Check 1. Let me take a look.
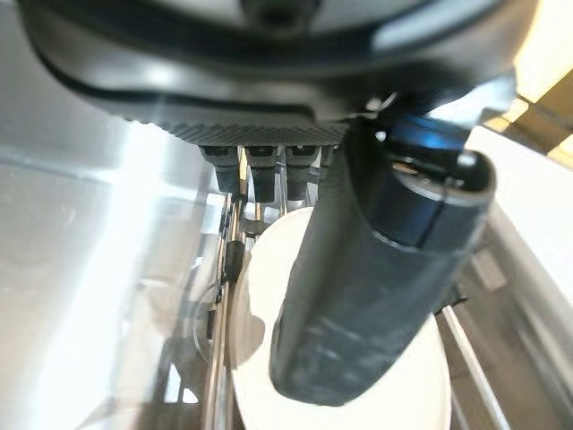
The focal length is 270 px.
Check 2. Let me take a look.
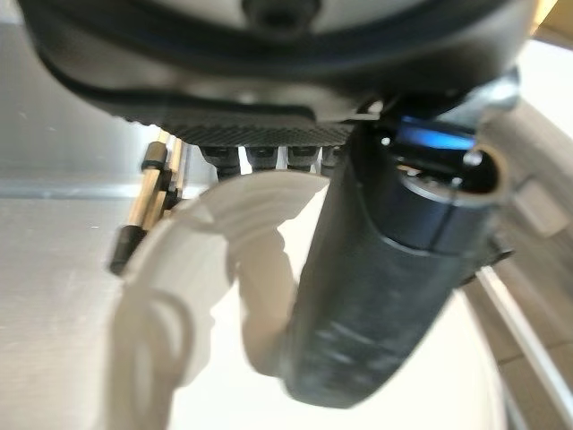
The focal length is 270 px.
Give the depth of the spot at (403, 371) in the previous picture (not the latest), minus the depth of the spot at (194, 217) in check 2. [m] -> 0.099 m
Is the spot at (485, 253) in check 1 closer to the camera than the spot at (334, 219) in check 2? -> nope
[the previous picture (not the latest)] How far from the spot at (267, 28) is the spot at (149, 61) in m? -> about 0.020 m
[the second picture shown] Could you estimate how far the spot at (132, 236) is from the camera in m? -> about 0.119 m
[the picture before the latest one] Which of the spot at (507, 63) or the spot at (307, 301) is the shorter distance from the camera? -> the spot at (507, 63)
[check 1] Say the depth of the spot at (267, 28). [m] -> about 0.042 m
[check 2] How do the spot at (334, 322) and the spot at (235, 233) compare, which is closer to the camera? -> the spot at (334, 322)
